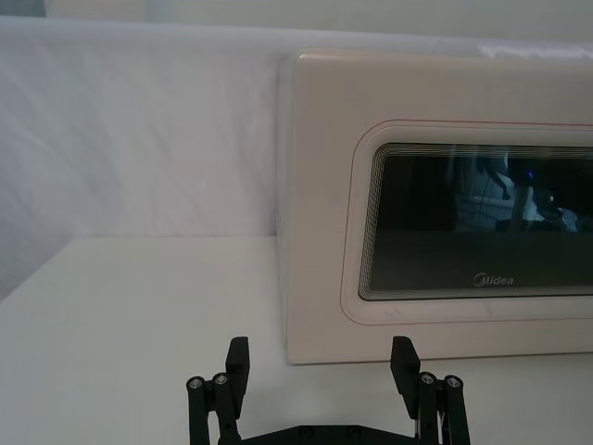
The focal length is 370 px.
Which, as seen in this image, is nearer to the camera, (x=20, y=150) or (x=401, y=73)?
(x=401, y=73)

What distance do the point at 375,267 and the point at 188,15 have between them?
48.6 cm

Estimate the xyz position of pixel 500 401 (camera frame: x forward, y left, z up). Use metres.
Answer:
(0.292, -0.161, -0.144)

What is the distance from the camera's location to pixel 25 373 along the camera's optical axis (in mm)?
310

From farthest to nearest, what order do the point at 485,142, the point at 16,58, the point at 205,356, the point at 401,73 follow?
1. the point at 16,58
2. the point at 205,356
3. the point at 485,142
4. the point at 401,73

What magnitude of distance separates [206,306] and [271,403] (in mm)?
147

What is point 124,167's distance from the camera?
20.13 inches

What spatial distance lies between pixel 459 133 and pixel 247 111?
32.7 cm

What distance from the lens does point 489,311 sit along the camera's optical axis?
0.300 m

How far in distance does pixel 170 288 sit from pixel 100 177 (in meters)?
0.206

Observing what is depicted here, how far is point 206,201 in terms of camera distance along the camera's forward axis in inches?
21.40

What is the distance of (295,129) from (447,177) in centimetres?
11.1

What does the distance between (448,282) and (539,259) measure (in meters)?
0.074

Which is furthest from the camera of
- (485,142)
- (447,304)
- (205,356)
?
(205,356)

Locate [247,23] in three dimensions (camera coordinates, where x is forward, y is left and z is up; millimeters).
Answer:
(550, 78, 300)

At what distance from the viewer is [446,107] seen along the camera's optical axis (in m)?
0.227

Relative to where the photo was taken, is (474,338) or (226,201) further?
(226,201)

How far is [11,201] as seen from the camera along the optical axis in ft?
1.672

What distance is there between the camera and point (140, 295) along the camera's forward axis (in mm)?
419

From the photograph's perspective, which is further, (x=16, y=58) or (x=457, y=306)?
(x=16, y=58)

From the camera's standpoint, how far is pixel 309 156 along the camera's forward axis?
233mm

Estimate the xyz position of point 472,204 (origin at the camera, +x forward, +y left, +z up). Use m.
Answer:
(0.263, -0.124, 0.013)

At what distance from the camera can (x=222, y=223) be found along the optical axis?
56.0cm
